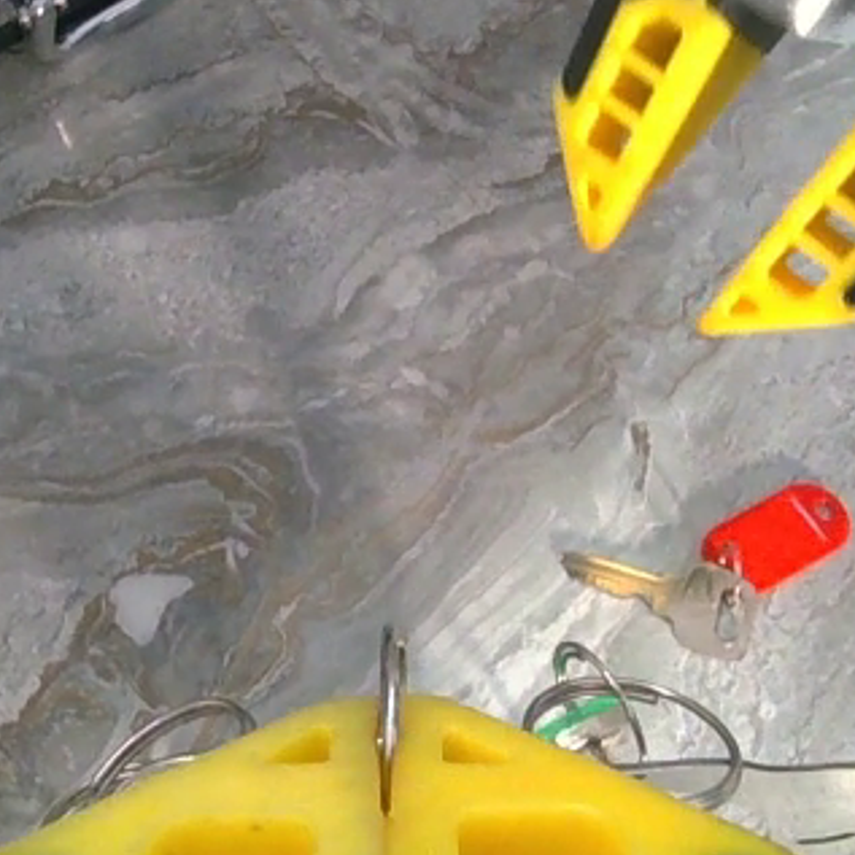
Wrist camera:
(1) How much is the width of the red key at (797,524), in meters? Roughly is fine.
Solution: 0.02 m.
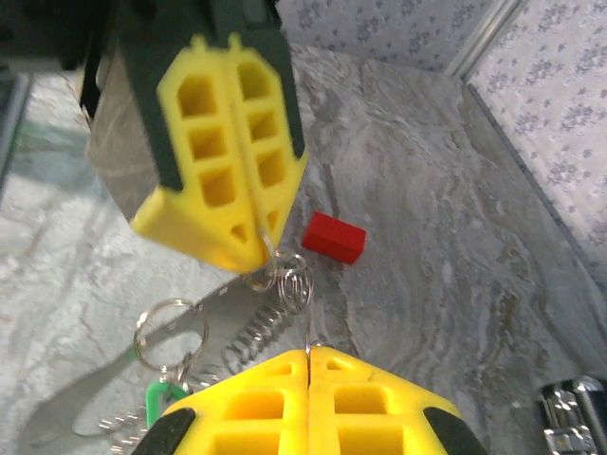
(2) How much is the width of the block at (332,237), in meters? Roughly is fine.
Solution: 0.04 m.
